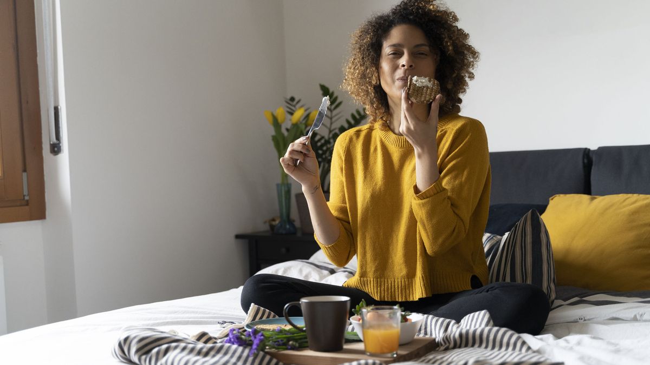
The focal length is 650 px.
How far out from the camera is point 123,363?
1188 mm

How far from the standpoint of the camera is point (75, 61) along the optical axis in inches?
99.1

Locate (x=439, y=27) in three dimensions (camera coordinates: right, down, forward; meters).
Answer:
(0.32, -0.43, 1.81)

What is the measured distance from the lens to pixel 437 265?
64.6 inches

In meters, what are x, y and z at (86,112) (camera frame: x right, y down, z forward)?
(-0.94, -0.28, 2.56)

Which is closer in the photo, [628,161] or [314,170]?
[314,170]

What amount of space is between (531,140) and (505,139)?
109 mm

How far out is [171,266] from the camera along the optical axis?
2.94 m

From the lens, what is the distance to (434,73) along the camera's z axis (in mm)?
1813

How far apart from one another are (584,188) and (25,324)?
219 cm

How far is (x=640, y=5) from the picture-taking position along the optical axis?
242cm

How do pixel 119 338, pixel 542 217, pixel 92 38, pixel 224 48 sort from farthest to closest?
pixel 224 48
pixel 92 38
pixel 542 217
pixel 119 338

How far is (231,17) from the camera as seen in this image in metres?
3.27

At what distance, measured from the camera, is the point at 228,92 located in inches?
127

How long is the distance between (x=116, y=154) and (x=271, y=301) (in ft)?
4.60

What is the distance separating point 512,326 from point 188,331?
0.74 m

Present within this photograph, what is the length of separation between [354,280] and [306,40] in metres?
2.02

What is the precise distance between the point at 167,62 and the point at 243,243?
3.27 ft

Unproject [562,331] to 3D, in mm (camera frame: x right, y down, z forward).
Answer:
(521, 328, 1426)

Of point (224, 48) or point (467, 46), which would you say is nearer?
point (467, 46)

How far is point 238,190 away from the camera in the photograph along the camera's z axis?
10.8ft

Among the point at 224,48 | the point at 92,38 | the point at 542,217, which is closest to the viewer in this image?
the point at 542,217

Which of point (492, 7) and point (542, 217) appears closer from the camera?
point (542, 217)
